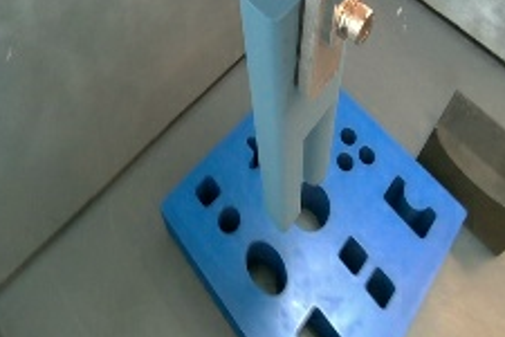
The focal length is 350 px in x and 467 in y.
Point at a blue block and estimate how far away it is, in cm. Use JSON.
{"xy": [328, 275], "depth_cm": 33.1}
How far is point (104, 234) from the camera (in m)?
0.386
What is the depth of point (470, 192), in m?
0.384
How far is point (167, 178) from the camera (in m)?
0.421
